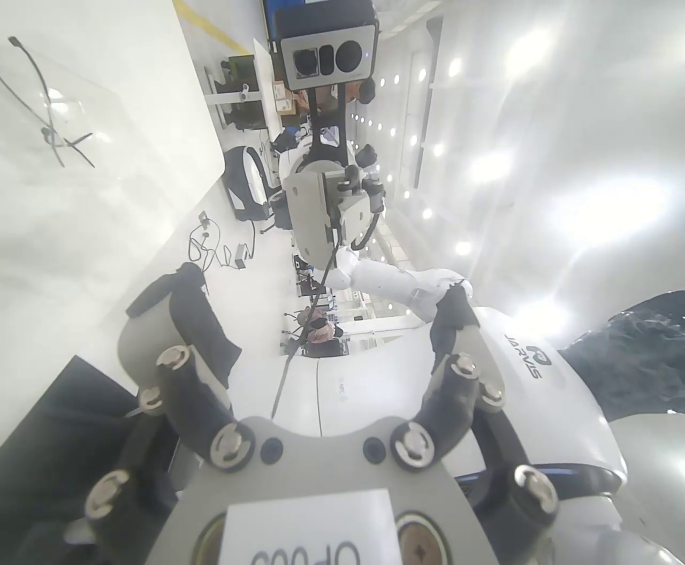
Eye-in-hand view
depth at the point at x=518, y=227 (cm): 351.6
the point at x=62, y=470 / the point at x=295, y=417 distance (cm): 49.3
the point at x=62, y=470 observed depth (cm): 45.6
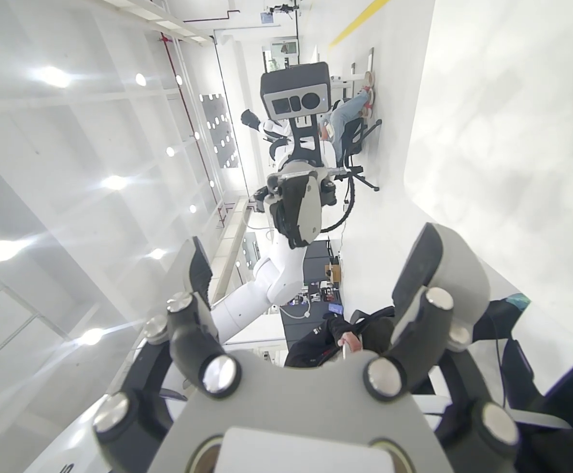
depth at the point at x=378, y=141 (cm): 223.1
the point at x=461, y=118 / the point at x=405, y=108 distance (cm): 178.4
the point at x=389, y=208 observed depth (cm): 212.1
